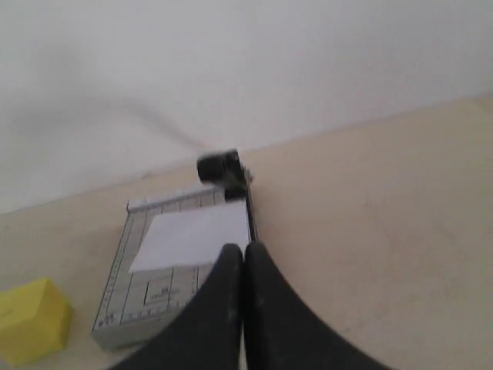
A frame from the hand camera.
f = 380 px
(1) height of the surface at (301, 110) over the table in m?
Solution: 0.046
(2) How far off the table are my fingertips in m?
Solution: 0.233
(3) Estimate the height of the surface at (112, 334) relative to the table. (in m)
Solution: 0.019
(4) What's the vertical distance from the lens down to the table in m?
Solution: 0.320
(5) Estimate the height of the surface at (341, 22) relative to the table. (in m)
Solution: 0.171
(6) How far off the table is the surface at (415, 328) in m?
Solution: 0.000
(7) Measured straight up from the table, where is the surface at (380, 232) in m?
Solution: 0.000
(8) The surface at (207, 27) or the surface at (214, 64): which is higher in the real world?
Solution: surface at (207, 27)
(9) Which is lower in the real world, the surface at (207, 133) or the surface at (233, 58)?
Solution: surface at (207, 133)
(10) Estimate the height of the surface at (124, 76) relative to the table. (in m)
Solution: 0.185
